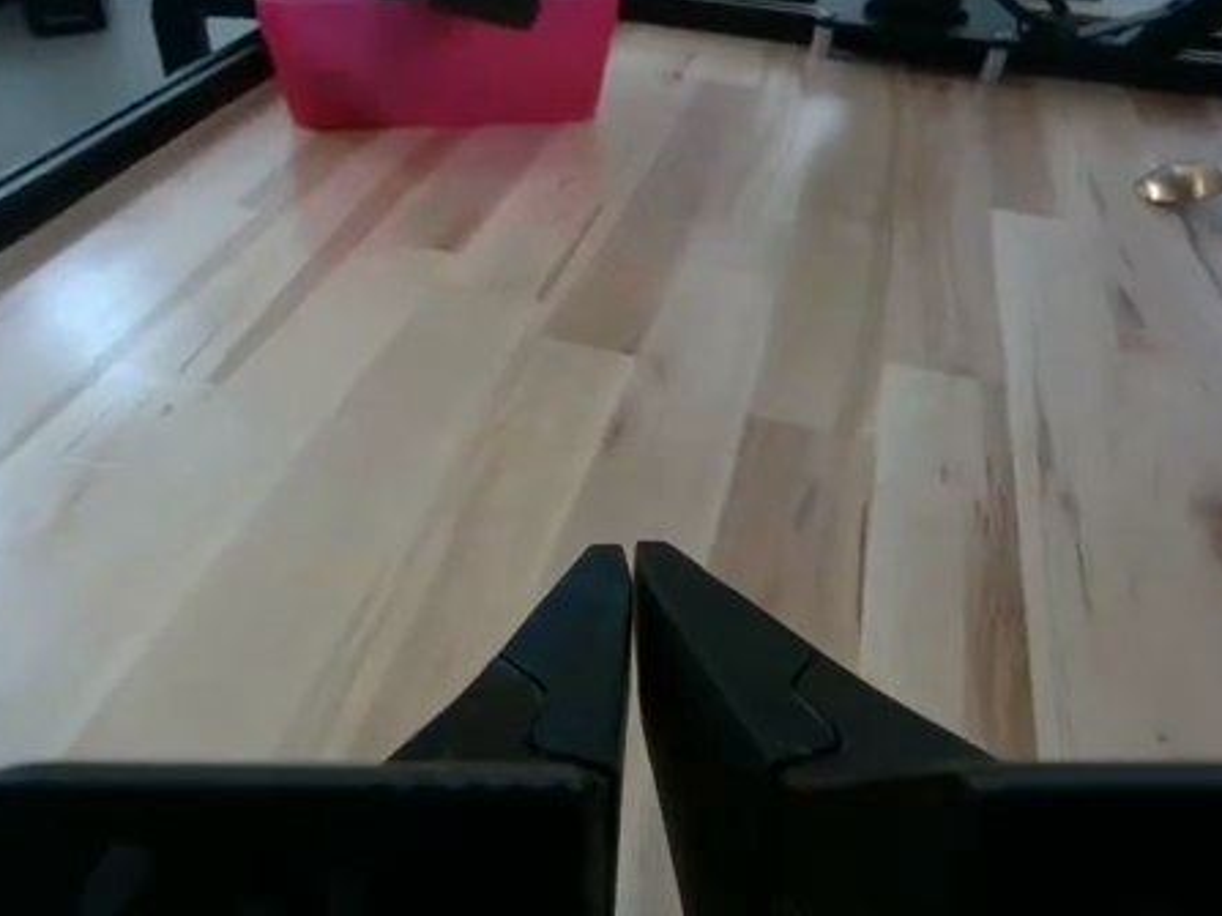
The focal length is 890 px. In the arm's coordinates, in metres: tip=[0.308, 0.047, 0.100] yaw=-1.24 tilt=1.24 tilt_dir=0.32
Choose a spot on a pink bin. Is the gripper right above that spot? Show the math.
Pink bin: pixel (389, 64)
Spot straight below the gripper: below the picture
Gap right in the picture: about -0.095 m
Gap up in the picture: about 0.401 m
Picture right, in the arm's axes = (cos(yaw), sin(yaw)) = (cos(-1.24), sin(-1.24)) = (0.325, -0.946)
Picture up, in the arm's axes = (-sin(yaw), cos(yaw)) = (0.946, 0.325)
Move = gap right * picture right + gap up * picture up = -0.095 * (0.325, -0.946) + 0.401 * (0.946, 0.325) = (0.348, 0.220) m
New position = tip + move = (0.308, 0.047) + (0.348, 0.220) = (0.656, 0.267) m
Length of the move = sqrt(0.348^2 + 0.220^2) = 0.412 m
Lined up (within 0.02 m)? 0.412 >= 0.02, so no
